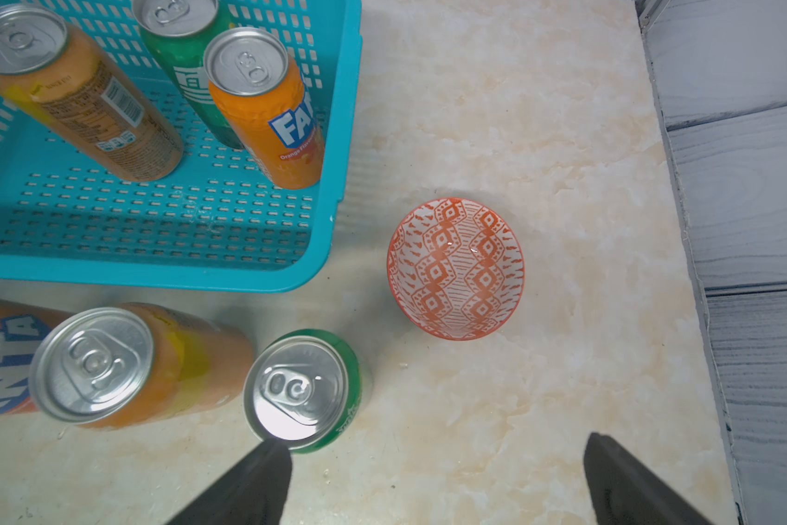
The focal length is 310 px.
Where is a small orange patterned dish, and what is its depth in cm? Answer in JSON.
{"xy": [455, 266], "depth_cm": 30.3}
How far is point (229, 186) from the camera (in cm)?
30.6
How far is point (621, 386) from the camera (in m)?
0.30
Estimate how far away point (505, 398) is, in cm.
28.7
